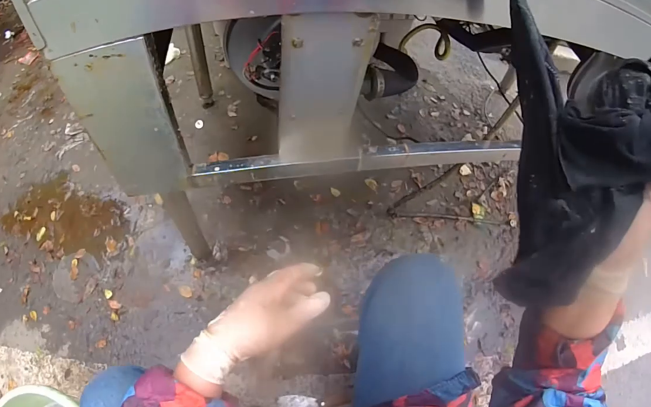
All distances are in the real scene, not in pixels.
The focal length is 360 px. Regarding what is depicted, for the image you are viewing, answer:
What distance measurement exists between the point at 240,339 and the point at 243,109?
1.025 metres

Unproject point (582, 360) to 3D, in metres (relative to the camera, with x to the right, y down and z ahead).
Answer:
(0.219, 0.127, 0.222)

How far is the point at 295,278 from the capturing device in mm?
379

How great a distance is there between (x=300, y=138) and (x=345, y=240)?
0.512 meters

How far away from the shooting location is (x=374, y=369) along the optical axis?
486mm

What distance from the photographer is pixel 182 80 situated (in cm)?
127.6

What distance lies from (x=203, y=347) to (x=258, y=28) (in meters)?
0.386

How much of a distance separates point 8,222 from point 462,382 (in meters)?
1.401

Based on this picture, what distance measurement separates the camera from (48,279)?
827 millimetres

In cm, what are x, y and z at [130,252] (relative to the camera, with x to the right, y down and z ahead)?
(-55.2, 13.6, 90.5)

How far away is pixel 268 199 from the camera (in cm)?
103.9

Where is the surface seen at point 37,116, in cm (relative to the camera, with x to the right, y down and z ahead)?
(-124.3, -40.5, 115.4)

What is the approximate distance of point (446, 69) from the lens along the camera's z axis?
1419mm

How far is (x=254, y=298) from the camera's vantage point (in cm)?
34.6

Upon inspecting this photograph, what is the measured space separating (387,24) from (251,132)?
2.394 feet

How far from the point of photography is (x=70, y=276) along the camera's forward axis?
837mm

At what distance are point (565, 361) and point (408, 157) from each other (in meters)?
0.417

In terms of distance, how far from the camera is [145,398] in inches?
10.72
